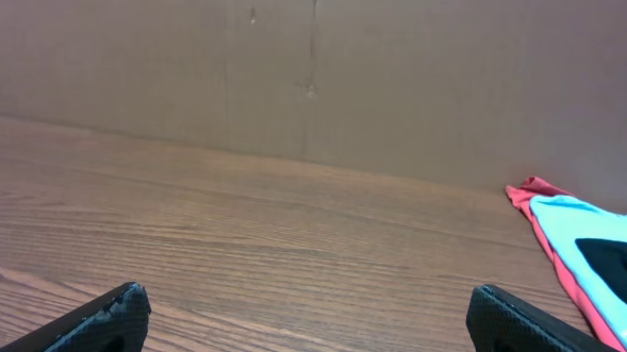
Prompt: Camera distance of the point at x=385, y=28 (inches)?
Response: That's 20.6in.

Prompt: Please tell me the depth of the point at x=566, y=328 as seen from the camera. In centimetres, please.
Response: About 6.7cm from the camera.

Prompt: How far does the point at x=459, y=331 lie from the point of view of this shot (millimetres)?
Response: Somewhere near 321mm.

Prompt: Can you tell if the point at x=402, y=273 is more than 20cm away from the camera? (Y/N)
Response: Y

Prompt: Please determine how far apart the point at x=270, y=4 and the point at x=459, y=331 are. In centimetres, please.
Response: It comes to 50.8cm.

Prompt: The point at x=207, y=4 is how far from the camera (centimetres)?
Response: 55.4cm or so.

